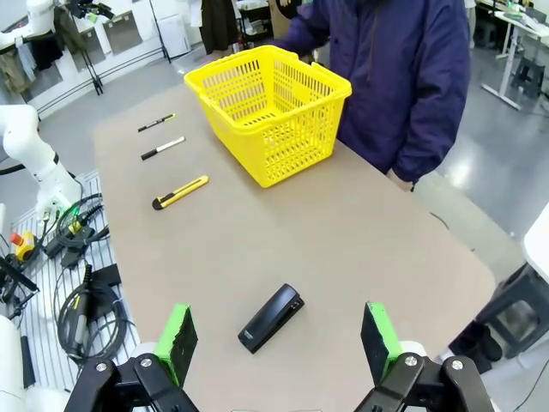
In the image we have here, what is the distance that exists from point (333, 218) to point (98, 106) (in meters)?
3.569

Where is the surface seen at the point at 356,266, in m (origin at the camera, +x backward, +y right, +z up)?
(-0.528, 0.143, -0.093)

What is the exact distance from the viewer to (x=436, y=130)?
24.11 inches

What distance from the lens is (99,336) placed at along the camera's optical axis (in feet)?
2.087

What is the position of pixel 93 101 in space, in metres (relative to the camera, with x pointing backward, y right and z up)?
(-3.241, -2.256, 1.385)

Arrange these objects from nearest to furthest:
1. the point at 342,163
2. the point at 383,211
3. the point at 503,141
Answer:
1. the point at 383,211
2. the point at 342,163
3. the point at 503,141

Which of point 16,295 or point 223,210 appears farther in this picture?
point 16,295

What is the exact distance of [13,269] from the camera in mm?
571

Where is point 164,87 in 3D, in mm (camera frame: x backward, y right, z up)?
(-3072, -1207, 1378)

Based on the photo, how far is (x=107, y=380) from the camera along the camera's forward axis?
7.7 centimetres

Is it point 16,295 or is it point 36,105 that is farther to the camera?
point 36,105

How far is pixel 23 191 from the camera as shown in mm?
2319

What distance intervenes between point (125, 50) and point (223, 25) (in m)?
2.226

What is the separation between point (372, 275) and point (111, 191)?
667 millimetres

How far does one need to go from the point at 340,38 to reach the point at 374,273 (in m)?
0.577

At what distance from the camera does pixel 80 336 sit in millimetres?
593

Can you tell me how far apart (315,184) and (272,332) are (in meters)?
0.337

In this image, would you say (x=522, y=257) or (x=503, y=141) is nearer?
(x=522, y=257)

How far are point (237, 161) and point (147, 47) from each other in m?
3.875

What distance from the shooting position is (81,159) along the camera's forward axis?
2.433m

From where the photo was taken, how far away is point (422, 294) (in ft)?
1.556

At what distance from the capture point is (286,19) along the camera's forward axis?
1.884m

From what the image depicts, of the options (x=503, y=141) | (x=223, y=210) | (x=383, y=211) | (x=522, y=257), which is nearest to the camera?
(x=383, y=211)
